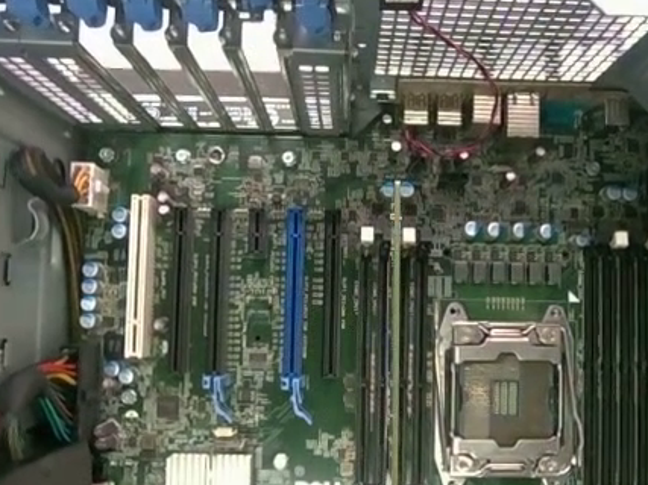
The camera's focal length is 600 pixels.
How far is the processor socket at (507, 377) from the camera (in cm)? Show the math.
Physical size ≈ 8.2 cm
Edges: (507, 323), (507, 476)
Size in pixels = 476 − 323 = 153 px
Distance = focal length × physical size / size in pixels = 600 × 8.2 / 153 = 32.2 cm
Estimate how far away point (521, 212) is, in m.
0.33
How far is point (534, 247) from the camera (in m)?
0.33
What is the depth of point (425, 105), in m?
0.32
